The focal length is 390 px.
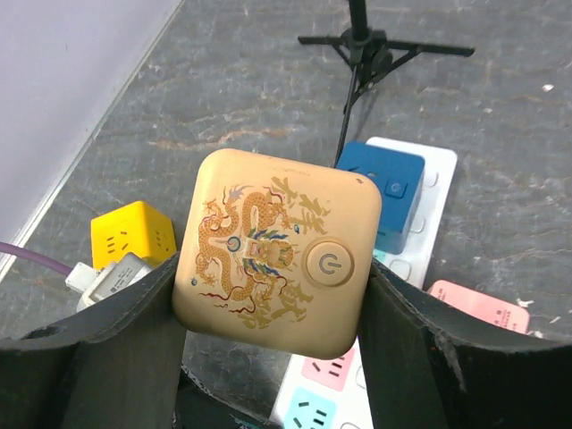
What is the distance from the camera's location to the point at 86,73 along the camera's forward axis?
52.7cm

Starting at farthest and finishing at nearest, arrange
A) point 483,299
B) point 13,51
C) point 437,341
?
point 13,51 > point 483,299 > point 437,341

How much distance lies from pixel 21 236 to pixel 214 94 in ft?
0.958

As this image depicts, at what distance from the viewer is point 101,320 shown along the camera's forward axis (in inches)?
3.22

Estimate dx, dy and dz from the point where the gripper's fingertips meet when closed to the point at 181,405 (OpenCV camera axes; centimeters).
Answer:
(-6.2, 10.7, 9.8)

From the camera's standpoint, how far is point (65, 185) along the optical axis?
18.49 inches

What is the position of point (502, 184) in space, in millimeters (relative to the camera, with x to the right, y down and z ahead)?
(188, -26, 338)

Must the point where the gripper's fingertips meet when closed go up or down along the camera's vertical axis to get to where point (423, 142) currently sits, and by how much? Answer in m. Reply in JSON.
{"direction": "up", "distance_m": 0.086}

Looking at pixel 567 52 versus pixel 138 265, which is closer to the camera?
pixel 138 265

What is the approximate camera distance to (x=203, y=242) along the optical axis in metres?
0.110

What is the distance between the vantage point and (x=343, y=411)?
0.278 meters

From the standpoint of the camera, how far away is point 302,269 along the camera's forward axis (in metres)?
0.109

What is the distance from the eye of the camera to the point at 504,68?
1.238 feet

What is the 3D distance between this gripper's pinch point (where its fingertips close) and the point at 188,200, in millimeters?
286

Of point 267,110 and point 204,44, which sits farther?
point 204,44

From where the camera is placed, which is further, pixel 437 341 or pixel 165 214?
pixel 165 214

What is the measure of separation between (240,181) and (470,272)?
0.887 feet

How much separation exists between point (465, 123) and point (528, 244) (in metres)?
0.124

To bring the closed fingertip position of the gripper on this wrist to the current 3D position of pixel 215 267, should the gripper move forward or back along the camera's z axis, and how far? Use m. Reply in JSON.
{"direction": "back", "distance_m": 0.040}

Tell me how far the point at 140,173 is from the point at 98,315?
388mm

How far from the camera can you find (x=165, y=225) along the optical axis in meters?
0.387

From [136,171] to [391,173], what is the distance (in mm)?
307

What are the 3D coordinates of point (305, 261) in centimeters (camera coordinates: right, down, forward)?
(0.5, 1.3, 10.9)

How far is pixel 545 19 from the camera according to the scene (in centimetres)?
38.6

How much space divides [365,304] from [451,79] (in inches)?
13.42

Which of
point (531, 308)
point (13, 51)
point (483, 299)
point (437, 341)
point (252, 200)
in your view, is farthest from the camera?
point (13, 51)

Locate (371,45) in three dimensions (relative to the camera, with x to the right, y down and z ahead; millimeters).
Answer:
(75, -149, 342)
